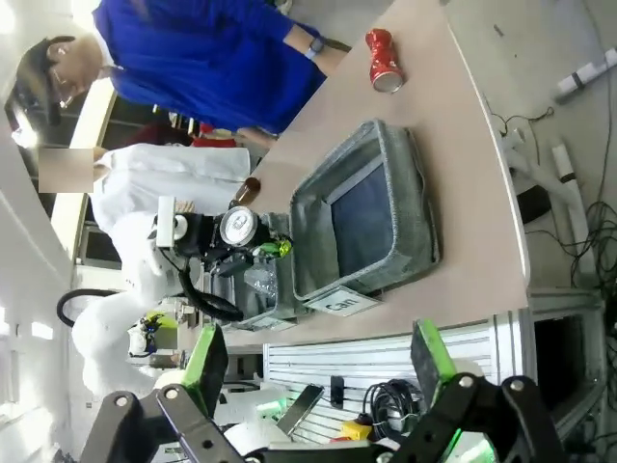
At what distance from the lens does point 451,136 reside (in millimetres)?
434

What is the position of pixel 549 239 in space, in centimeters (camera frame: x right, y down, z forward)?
(80.3, 0.3, 96.7)

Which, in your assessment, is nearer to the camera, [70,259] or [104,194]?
[104,194]

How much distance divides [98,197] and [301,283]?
43.24 inches

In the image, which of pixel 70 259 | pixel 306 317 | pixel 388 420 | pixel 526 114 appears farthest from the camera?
pixel 70 259

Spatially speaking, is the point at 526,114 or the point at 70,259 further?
the point at 70,259

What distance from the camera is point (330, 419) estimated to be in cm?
84.2

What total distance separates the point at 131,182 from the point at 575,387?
1694mm

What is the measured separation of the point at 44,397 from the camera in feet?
10.097

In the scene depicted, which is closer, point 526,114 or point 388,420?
point 388,420

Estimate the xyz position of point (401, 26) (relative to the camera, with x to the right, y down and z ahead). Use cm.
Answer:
(17.0, -39.1, 54.3)

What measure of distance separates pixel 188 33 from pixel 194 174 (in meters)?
0.744

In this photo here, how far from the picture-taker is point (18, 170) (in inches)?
101.27

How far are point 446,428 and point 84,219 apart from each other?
21.332ft

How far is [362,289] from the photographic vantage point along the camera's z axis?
50.5 cm

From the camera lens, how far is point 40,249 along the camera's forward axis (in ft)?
11.391

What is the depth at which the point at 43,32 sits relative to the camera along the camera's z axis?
2800 mm

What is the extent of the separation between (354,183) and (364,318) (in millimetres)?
237

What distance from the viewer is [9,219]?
96.40 inches

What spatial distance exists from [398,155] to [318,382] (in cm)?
70.4

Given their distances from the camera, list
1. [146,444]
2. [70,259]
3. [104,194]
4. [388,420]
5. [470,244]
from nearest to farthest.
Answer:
[146,444] < [470,244] < [388,420] < [104,194] < [70,259]

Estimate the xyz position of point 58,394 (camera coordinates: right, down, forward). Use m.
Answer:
(-3.545, 2.194, 3.661)

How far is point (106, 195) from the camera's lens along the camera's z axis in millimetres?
1269
